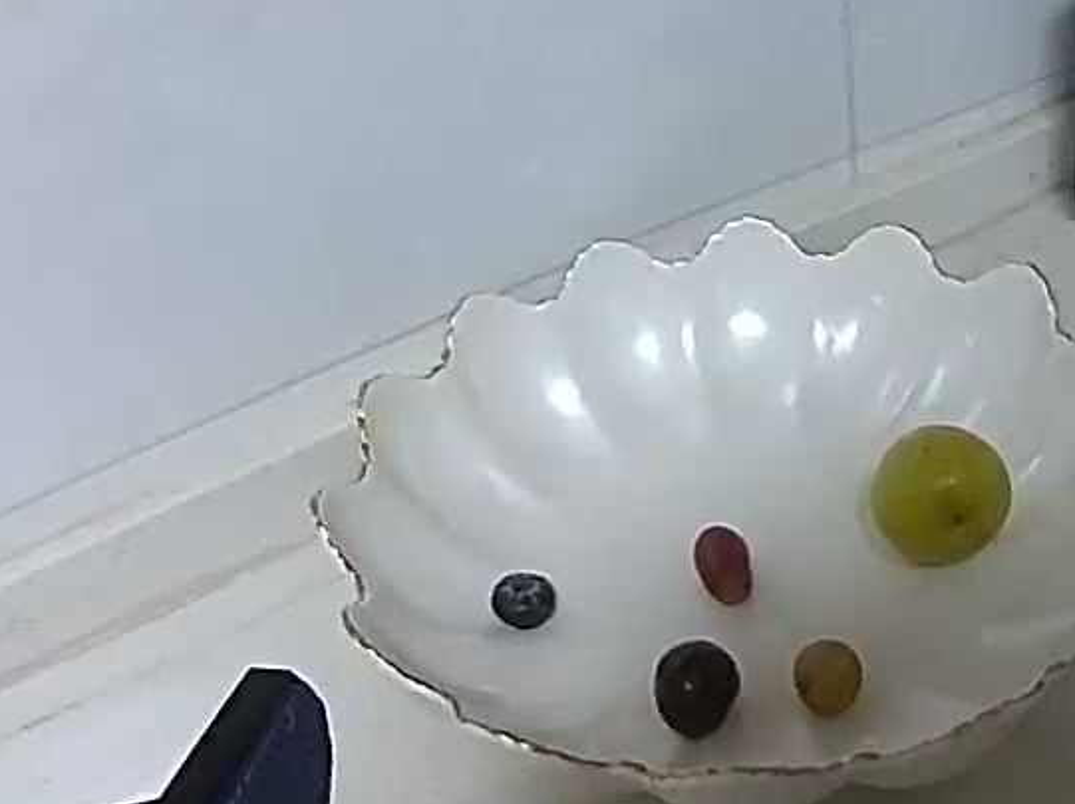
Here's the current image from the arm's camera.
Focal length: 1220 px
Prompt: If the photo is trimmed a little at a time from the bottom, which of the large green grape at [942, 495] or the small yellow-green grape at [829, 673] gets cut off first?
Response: The small yellow-green grape.

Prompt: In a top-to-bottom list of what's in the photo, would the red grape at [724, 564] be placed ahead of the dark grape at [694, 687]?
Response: Yes.

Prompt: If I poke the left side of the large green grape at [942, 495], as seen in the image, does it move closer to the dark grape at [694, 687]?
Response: No.

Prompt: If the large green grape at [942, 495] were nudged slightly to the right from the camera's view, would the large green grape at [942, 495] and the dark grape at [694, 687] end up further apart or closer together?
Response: Further apart.

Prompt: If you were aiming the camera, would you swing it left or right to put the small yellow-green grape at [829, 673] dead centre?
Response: Right.

